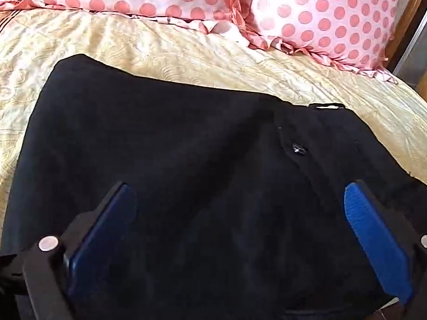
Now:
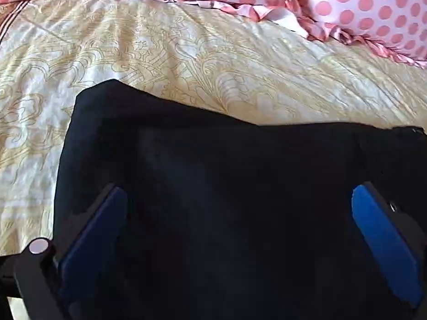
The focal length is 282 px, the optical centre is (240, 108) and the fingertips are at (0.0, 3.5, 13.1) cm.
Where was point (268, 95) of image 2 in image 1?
[204, 82]
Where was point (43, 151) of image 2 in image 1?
[26, 103]
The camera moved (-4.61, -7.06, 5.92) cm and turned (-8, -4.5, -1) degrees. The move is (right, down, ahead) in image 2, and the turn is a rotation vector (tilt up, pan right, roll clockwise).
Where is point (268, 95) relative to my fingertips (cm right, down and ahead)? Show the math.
In image 1: (204, 82)
Lens distortion: small
Without the rotation = (204, 82) rotated by (8, 4.5, 1) degrees = (227, 41)
Shift in y = 41 − 95 = -54 px
Pixels from centre = 41 − 108 = -67 px
Depth = (focal length × move down − pixels from centre × move ahead) / shift = (282 × (-7.06) − (-67) × 5.92) / (-54) = (-1990.92 − (-396.64)) / (-54) = -1594.28 / (-54) = 29.5 cm
Right of the camera = (x − centre x) × depth / focal length = (268 − 240) × 29.5 / 282 = 2.9 cm
Down from the camera = (y − centre y) × depth / focal length = (95 − 108) × 29.5 / 282 = -1.4 cm
Offset = (right, down, depth) − fingertips = (2.9, -1.4, 29.5) − (0.0, 3.5, 13.1) = (2.9, -4.9, 16.4) cm
Is that point where the fingertips would close? no
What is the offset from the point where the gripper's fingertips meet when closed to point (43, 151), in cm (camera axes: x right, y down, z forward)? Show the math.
In image 1: (26, 103)
Lens distortion: too large to triangulate
Depth ≈ 16.7 cm
Right of the camera ≈ -14.3 cm
Down from the camera ≈ 3.1 cm
Offset = (right, down, depth) − fingertips = (-14.3, 3.1, 16.7) − (0.0, 3.5, 13.1) = (-14.3, -0.4, 3.6) cm
Is that point where the fingertips would close? no
